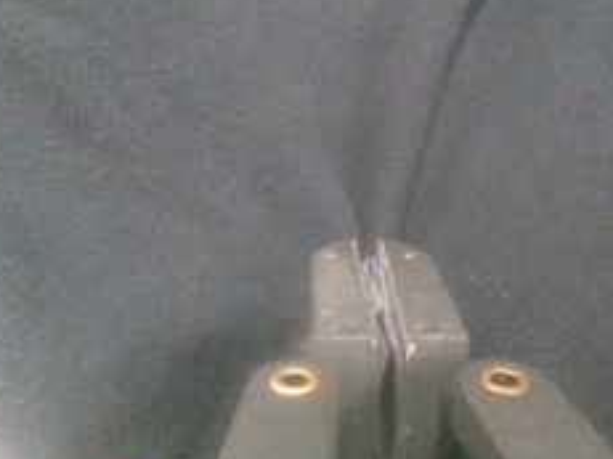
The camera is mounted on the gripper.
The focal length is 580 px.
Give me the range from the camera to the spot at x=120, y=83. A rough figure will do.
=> 15 cm
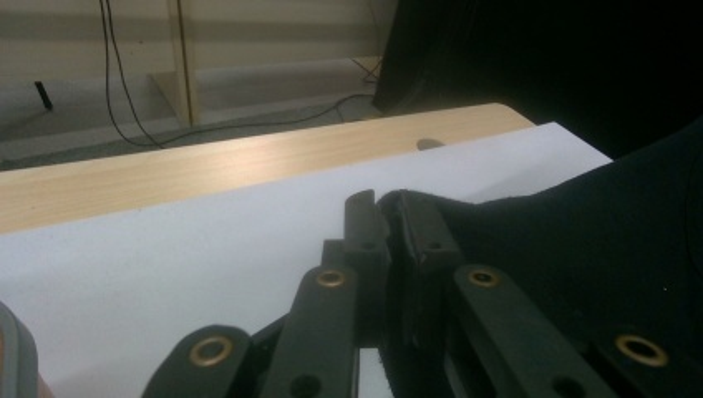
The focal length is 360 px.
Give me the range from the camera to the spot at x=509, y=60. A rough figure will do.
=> 128 cm
